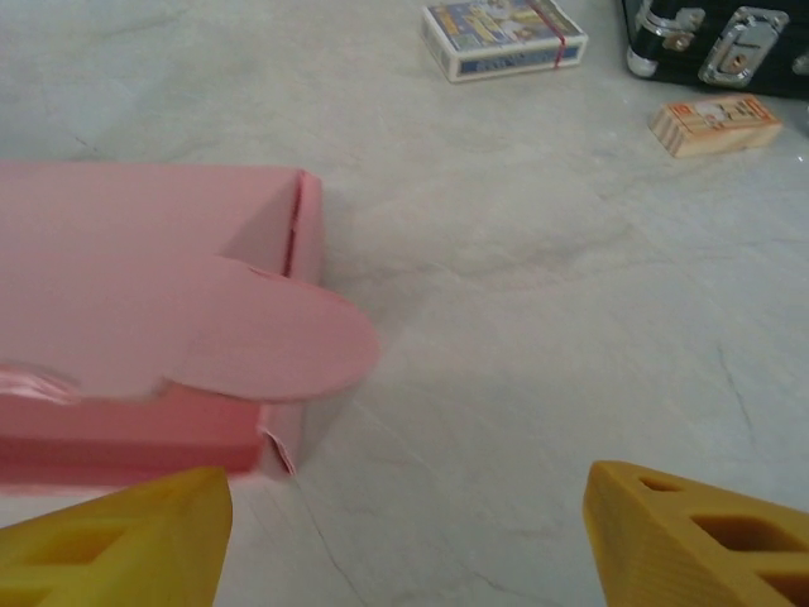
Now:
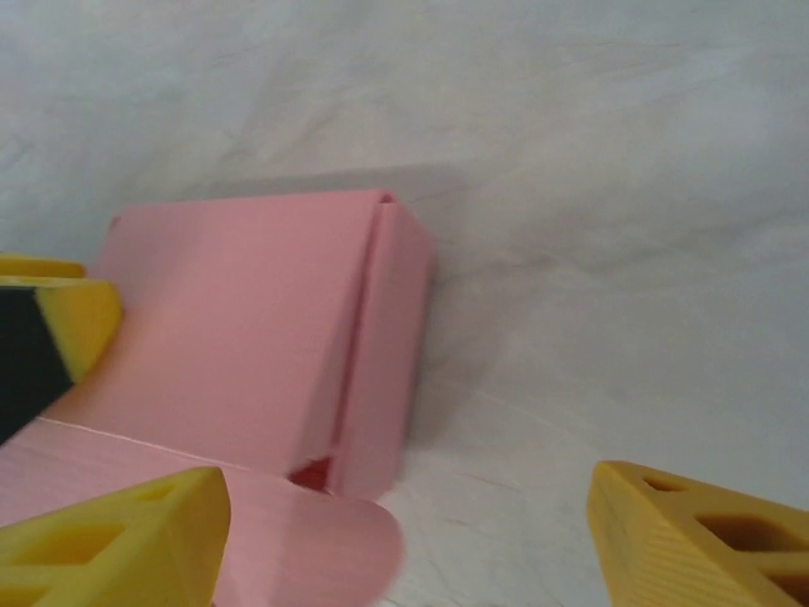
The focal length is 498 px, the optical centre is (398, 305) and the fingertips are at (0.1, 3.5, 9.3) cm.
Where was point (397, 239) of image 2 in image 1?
[319, 209]
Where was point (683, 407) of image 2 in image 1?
[557, 378]
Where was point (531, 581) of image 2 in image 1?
[446, 557]
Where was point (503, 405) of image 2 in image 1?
[401, 387]
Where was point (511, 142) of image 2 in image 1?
[390, 181]
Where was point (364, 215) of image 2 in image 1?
[288, 183]
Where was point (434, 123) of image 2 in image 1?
[320, 160]
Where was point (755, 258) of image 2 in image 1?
[584, 271]
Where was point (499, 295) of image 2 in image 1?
[390, 294]
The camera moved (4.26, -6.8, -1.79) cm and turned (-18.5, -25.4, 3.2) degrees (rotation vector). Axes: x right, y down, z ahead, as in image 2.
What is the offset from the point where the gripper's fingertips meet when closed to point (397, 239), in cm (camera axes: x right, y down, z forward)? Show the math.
In image 1: (319, 209)
Lens distortion: small
Corrected for the turn = (319, 209) rotated by (18.5, 25.4, -3.2) degrees = (539, 15)
Shift in y = 15 - 239 = -224 px
Pixels from centre = 15 - 305 = -290 px
Depth = (focal length * move down - pixels from centre * move ahead) / shift = (498 * (-6.8) - (-290) * (-1.79)) / (-224) = (-3386.4 - 519.1) / (-224) = -3905.5 / (-224) = 17.4 cm
Right of the camera = (x - centre x) * depth / focal length = (397 - 398) * 17.4 / 498 = 0.0 cm
Down from the camera = (y - centre y) * depth / focal length = (239 - 305) * 17.4 / 498 = -2.3 cm
Offset = (right, down, depth) - fingertips = (0.0, -2.3, 17.4) - (0.1, 3.5, 9.3) = (-0.1, -5.8, 8.1) cm
If I closed now, would that point be between the fingertips? no
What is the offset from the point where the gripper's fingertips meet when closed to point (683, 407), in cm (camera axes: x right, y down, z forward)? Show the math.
In image 1: (557, 378)
Lens distortion: small
Corrected for the turn = (557, 378) rotated by (18.5, 25.4, -3.2) degrees = (869, 190)
Shift in y = 190 - 407 = -217 px
Pixels from centre = 190 - 305 = -115 px
Depth = (focal length * move down - pixels from centre * move ahead) / shift = (498 * (-6.8) - (-115) * (-1.79)) / (-217) = (-3386.4 - 205.85) / (-217) = -3592.25 / (-217) = 16.6 cm
Right of the camera = (x - centre x) * depth / focal length = (683 - 398) * 16.6 / 498 = 9.5 cm
Down from the camera = (y - centre y) * depth / focal length = (407 - 305) * 16.6 / 498 = 3.4 cm
Offset = (right, down, depth) - fingertips = (9.5, 3.4, 16.6) - (0.1, 3.5, 9.3) = (9.4, -0.1, 7.3) cm
If I closed now, would that point be between the fingertips? no
